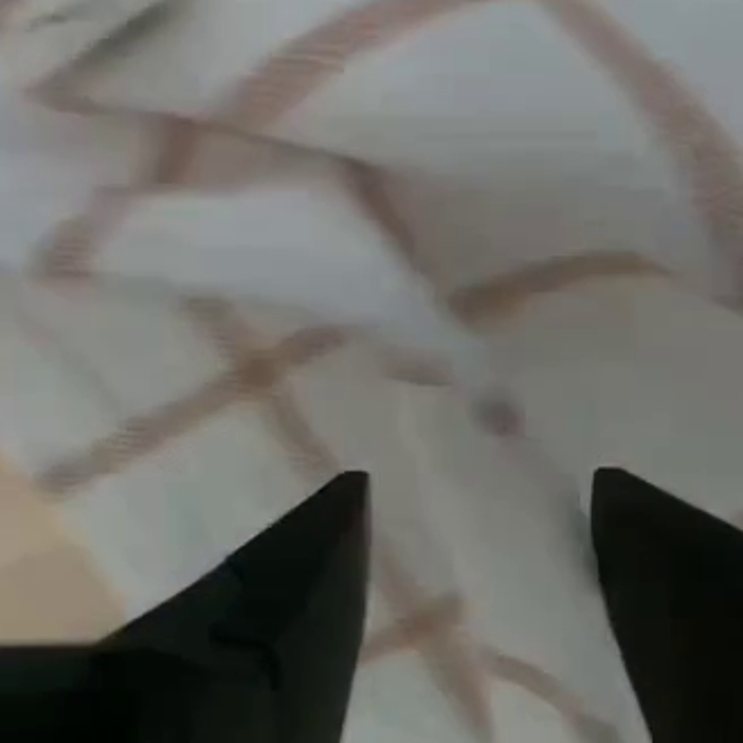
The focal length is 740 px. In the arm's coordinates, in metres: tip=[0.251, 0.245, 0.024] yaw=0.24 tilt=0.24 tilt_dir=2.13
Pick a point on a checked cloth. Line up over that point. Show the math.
Checked cloth: pixel (599, 236)
Going straight down, the gripper lands at: (489, 467)
Gap right in the picture ≈ 0.019 m
Gap up in the picture ≈ 0.042 m
Picture right, in the arm's axes = (cos(yaw), sin(yaw)) = (cos(0.24), sin(0.24)) = (0.971, 0.238)
Picture up, in the arm's axes = (-sin(yaw), cos(yaw)) = (-0.238, 0.971)
Move = gap right × picture right + gap up × picture up = 0.019 × (0.971, 0.238) + 0.042 × (-0.238, 0.971) = (0.008, 0.045) m
Goal = tip + move = (0.251, 0.245) + (0.008, 0.045) = (0.259, 0.290) m
Distance to move = √(0.008² + 0.045²) = 0.046 m
Lined up before the move (within 0.02 m)? 0.046 ≥ 0.02, so no
